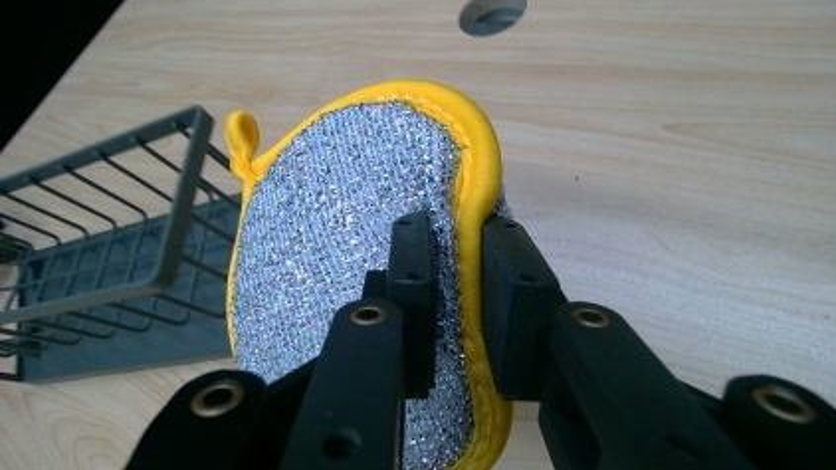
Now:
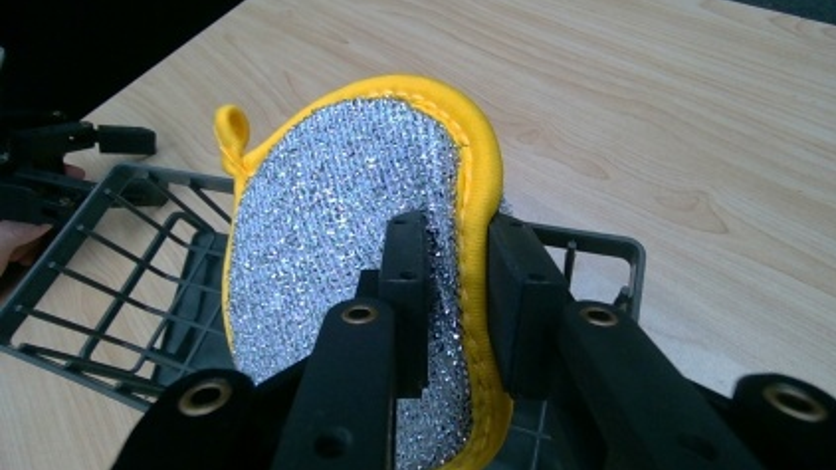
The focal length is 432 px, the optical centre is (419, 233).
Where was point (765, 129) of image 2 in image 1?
[413, 26]
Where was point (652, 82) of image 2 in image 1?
[345, 24]
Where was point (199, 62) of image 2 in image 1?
[28, 145]
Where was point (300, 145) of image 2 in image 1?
moved
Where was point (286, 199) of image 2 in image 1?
moved
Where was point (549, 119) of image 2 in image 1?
[281, 78]
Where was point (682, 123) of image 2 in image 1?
[364, 44]
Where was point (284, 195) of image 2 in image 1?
moved
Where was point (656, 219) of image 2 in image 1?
hidden
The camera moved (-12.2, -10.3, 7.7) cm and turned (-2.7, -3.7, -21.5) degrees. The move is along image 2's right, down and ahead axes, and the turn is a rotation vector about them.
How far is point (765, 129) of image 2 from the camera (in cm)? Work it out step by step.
Same point in image 1: (413, 26)
Lens distortion: small
Without the rotation = (413, 26) rotated by (2.7, 3.7, 21.5) degrees = (523, 17)
Shift in x = 523 - 765 = -242 px
Pixels from centre = 523 - 419 = 104 px
Depth = (focal length · move right - pixels from centre · move ahead) / shift = (432 · (-12.2) - 104 · 7.7) / (-242) = (-5270.4 - 800.8) / (-242) = -6071.2 / (-242) = 25.1 cm
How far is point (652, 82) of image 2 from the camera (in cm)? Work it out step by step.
Same point in image 1: (345, 24)
Lens distortion: small
Without the rotation = (345, 24) rotated by (2.7, 3.7, 21.5) degrees = (458, -8)
Shift in x = 458 - 652 = -194 px
Pixels from centre = 458 - 419 = 39 px
Depth = (focal length · move right - pixels from centre · move ahead) / shift = (432 · (-12.2) - 39 · 7.7) / (-194) = (-5270.4 - 300.3) / (-194) = -5570.7 / (-194) = 28.7 cm
